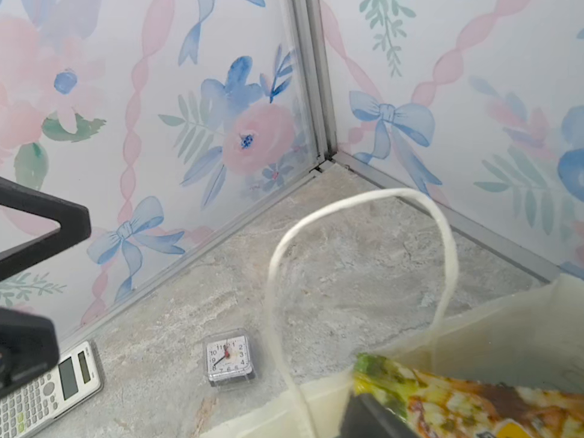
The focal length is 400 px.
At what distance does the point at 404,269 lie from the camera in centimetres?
60.3

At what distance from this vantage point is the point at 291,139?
2.514 feet

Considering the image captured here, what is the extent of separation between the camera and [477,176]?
0.61 metres

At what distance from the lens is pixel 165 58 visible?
532 millimetres

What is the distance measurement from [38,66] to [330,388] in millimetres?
441

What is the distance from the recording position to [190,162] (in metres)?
0.64

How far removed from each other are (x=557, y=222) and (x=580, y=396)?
1.235 feet

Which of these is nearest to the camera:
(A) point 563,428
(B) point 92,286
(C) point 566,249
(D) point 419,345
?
(A) point 563,428

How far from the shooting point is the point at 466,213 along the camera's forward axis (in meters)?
0.66

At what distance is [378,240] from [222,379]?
0.930ft

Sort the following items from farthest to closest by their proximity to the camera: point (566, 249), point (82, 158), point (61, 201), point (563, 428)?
point (566, 249) → point (82, 158) → point (563, 428) → point (61, 201)

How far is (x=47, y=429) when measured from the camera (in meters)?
0.50

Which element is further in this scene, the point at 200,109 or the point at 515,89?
the point at 200,109

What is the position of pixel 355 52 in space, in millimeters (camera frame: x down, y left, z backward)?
(-229, -85, -639)

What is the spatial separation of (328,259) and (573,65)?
0.32m

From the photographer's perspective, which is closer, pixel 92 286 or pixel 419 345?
pixel 419 345

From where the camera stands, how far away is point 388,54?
59.8 cm

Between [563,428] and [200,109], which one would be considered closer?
[563,428]

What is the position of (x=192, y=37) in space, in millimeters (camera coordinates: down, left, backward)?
(-240, 137, -545)

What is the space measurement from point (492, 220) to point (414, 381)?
1.466 feet

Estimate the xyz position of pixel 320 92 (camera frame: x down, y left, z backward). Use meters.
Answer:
(-0.200, -0.042, -0.723)

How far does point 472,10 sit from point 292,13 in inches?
9.60

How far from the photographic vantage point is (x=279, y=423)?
238 millimetres
